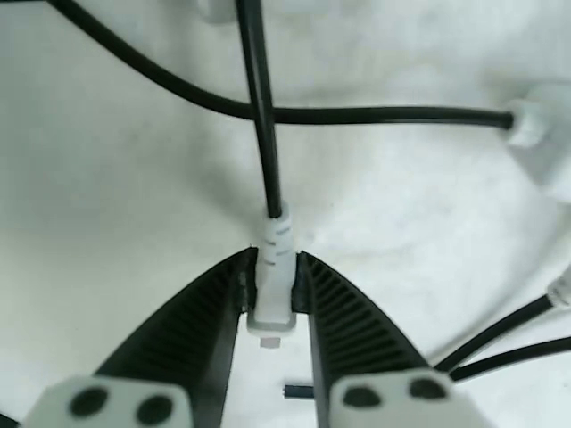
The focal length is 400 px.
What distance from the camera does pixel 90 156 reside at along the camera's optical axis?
0.389 feet

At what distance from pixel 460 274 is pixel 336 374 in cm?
7.3

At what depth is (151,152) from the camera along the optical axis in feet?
0.385

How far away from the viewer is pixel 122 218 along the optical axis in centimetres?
12.9

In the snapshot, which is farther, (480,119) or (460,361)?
(460,361)

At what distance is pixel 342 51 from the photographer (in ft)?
0.334

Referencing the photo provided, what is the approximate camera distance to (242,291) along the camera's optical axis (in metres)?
0.113

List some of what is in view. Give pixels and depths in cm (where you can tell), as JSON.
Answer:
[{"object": "cord", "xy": [259, 107]}, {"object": "two-prong plug", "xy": [273, 290], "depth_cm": 11.6}]

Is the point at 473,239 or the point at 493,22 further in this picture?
the point at 473,239

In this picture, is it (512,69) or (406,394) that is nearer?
(406,394)

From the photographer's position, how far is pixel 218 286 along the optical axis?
0.107 meters

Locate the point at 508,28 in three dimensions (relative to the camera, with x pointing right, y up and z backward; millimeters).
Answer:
(55, 44, -98)

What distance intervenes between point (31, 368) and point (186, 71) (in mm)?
143

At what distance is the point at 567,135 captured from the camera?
0.086 metres

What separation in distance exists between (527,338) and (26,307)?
0.185 metres

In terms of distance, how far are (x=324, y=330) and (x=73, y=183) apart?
0.282 feet

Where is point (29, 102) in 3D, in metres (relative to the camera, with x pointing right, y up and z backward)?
(-0.068, 0.029, -0.111)

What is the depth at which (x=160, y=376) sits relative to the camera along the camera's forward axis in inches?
3.13
